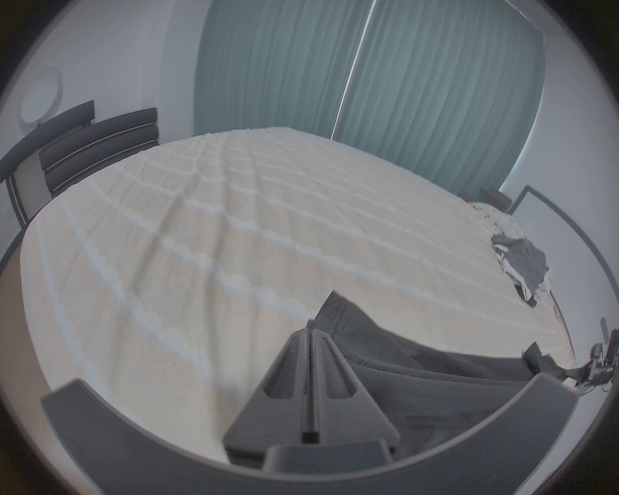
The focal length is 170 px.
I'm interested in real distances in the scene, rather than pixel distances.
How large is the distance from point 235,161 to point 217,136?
0.327 meters

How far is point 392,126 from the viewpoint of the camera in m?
1.093

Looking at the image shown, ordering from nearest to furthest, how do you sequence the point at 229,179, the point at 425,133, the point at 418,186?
the point at 229,179 < the point at 418,186 < the point at 425,133

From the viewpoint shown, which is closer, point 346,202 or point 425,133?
point 346,202

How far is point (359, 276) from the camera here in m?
0.189

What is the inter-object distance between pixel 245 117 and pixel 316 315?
1899mm

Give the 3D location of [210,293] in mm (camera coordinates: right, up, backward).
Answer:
(-86, -40, -131)

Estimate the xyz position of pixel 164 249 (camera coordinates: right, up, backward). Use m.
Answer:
(-0.156, -0.002, -0.147)

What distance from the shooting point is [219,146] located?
0.424m

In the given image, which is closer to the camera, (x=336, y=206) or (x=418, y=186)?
(x=336, y=206)

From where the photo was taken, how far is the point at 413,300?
182 mm

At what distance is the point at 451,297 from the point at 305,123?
160.4 cm

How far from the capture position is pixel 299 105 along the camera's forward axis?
3.853ft

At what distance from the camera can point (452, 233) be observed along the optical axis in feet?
1.270

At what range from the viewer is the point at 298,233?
0.721 ft

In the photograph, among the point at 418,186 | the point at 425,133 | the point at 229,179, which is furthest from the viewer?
the point at 425,133

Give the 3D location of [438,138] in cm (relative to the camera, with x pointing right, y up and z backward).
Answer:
(108.3, 91.0, -101.1)

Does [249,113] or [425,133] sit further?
[249,113]

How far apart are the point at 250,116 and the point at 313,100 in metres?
0.641

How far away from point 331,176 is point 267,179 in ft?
0.601

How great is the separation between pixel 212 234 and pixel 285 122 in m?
1.592

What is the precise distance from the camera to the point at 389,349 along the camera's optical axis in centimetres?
12.3

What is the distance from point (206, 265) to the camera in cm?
15.0
